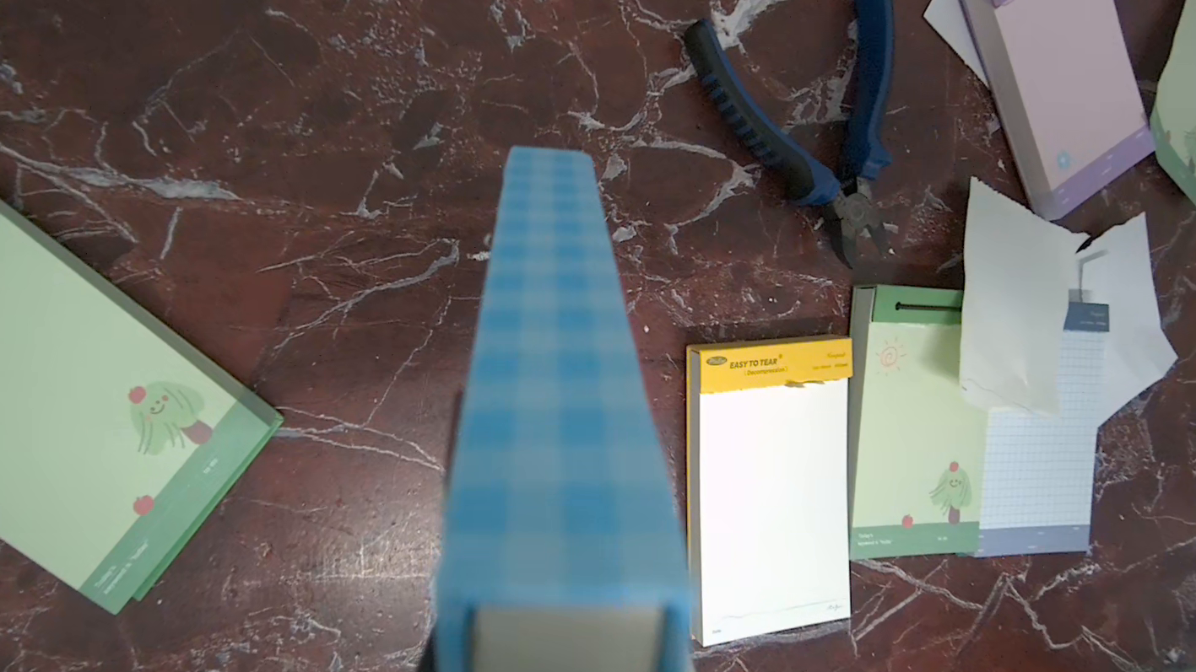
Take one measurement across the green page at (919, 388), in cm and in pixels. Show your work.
True size ≈ 14.3 cm
Opposite edges: (918, 554), (920, 288)
Size in the image = √((920 - 918)² + (554 - 288)²) = 266 px
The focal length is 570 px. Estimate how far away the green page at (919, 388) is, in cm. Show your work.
Depth = focal length × true size / size in the image = 570 × 14.3 / 266 = 30.6 cm
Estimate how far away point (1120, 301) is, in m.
0.368
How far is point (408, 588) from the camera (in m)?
0.269
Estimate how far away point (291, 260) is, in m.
0.252
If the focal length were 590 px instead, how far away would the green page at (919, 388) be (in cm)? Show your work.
Depth = focal length × true size / size in the image = 590 × 14.3 / 266 = 31.7 cm
